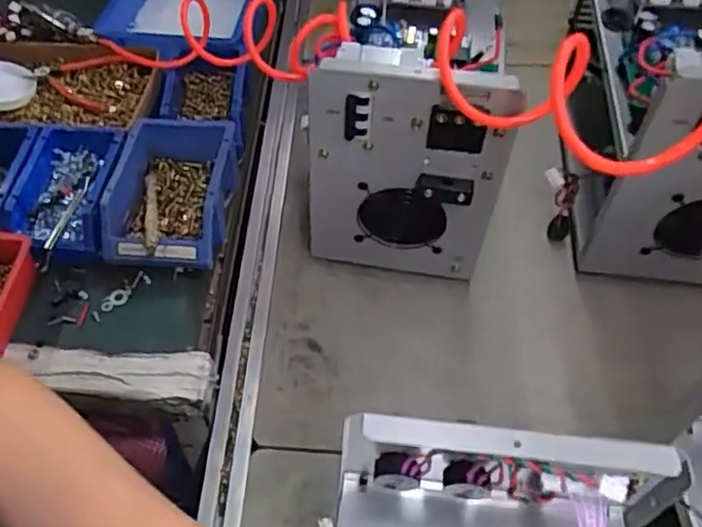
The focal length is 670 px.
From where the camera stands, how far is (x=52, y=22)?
0.97m

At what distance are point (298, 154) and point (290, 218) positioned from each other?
81mm

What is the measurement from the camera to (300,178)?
0.81 metres

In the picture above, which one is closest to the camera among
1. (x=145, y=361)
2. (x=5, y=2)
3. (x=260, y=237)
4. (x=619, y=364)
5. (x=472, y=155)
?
(x=472, y=155)

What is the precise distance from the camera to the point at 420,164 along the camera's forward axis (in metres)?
0.62

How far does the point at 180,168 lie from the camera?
0.80 metres

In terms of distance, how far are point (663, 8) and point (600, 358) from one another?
385 mm

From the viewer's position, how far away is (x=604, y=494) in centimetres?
35.6

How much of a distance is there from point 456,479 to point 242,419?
1.054ft

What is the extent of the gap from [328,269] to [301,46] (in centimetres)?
24.7

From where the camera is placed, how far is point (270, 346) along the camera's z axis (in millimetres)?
713

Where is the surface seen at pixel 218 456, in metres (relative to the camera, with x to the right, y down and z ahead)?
(-0.129, 0.187, 0.647)

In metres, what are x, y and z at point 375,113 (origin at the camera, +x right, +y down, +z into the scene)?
(0.021, -0.130, 0.575)

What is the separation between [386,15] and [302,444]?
0.49 meters

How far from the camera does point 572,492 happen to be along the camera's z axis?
0.37m

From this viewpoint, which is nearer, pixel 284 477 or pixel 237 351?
pixel 284 477

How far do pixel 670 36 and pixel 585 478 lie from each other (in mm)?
509

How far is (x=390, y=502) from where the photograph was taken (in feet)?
1.55

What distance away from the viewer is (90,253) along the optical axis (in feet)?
2.33

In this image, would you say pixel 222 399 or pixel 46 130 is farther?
pixel 46 130

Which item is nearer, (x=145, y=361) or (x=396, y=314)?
(x=145, y=361)

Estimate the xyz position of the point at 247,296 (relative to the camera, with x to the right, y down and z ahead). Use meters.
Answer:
(-0.121, 0.038, 0.768)

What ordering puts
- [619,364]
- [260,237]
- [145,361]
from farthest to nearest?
[260,237], [619,364], [145,361]
